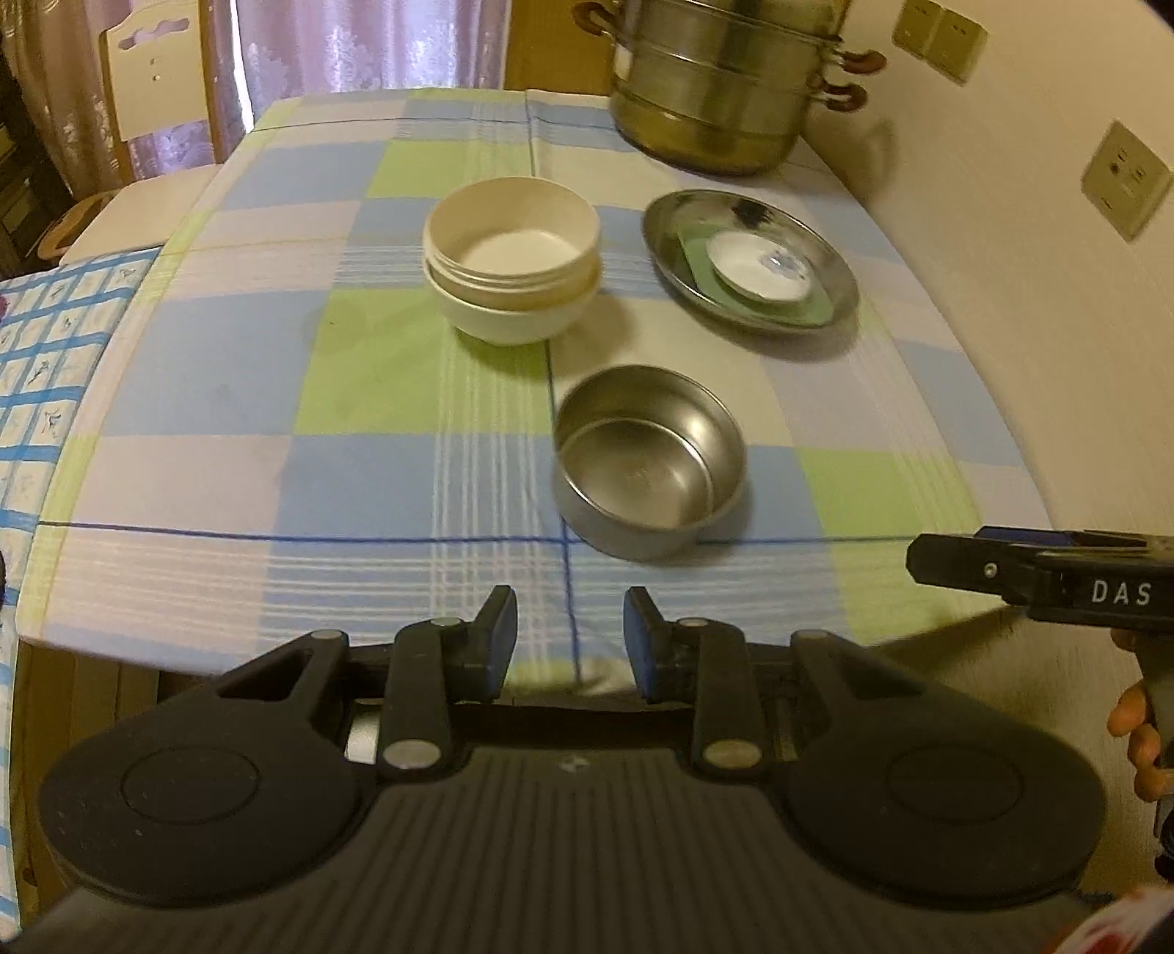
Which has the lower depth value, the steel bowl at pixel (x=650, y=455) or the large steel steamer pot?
the steel bowl
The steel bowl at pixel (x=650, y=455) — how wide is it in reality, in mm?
116 millimeters
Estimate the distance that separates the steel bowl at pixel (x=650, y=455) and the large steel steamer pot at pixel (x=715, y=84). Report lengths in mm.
447 millimeters
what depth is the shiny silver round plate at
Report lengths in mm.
485 millimeters
